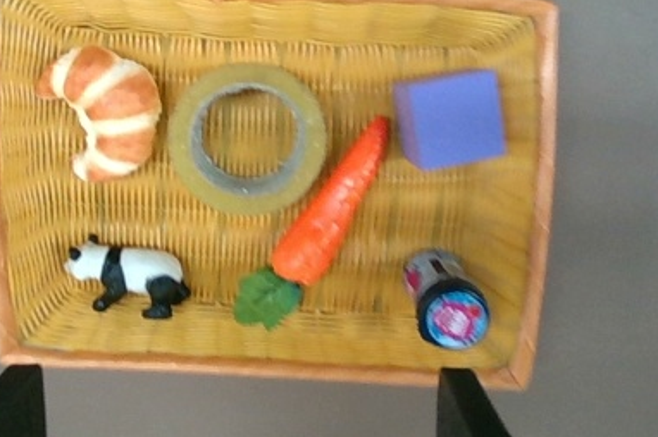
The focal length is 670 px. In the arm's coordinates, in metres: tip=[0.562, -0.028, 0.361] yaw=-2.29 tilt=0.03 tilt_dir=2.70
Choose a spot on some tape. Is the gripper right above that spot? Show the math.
Tape: at (236, 195)
Where the gripper would land: (265, 188)
Error right in the image: about -0.020 m
Error up in the image: about -0.004 m
Image right, in the arm's axes = (cos(yaw), sin(yaw)) = (cos(-2.29), sin(-2.29)) = (-0.659, -0.752)
Image up, in the arm's axes = (-sin(yaw), cos(yaw)) = (0.752, -0.659)
Move = error right * image right + error up * image up = -0.020 * (-0.659, -0.752) + (-0.004) * (0.752, -0.659) = (0.010, 0.018) m
Target = tip + move = (0.562, -0.028) + (0.010, 0.018) = (0.572, -0.010) m
Distance to move = sqrt(0.010^2 + 0.018^2) = 0.021 m
Lined up (within 0.02 m)? 0.021 >= 0.02, so no
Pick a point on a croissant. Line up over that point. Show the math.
Croissant: at (111, 92)
Where the gripper would land: (265, 188)
Error right in the image: about -0.107 m
Error up in the image: about 0.072 m
Image right, in the arm's axes = (cos(yaw), sin(yaw)) = (cos(-2.29), sin(-2.29)) = (-0.659, -0.752)
Image up, in the arm's axes = (-sin(yaw), cos(yaw)) = (0.752, -0.659)
Move = error right * image right + error up * image up = -0.107 * (-0.659, -0.752) + 0.072 * (0.752, -0.659) = (0.125, 0.033) m
Target = tip + move = (0.562, -0.028) + (0.125, 0.033) = (0.687, 0.005) m
Distance to move = sqrt(0.125^2 + 0.033^2) = 0.129 m
Lined up already (within 0.02 m)? 0.129 >= 0.02, so no
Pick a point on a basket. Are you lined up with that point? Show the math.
Basket: at (352, 40)
Where the gripper would land: (265, 188)
Error right in the image: about 0.067 m
Error up in the image: about 0.107 m
Image right, in the arm's axes = (cos(yaw), sin(yaw)) = (cos(-2.29), sin(-2.29)) = (-0.659, -0.752)
Image up, in the arm's axes = (-sin(yaw), cos(yaw)) = (0.752, -0.659)
Move = error right * image right + error up * image up = 0.067 * (-0.659, -0.752) + 0.107 * (0.752, -0.659) = (0.036, -0.121) m
Target = tip + move = (0.562, -0.028) + (0.036, -0.121) = (0.598, -0.149) m
Distance to move = sqrt(0.036^2 + (-0.121)^2) = 0.126 m
Lined up (within 0.02 m)? 0.126 >= 0.02, so no
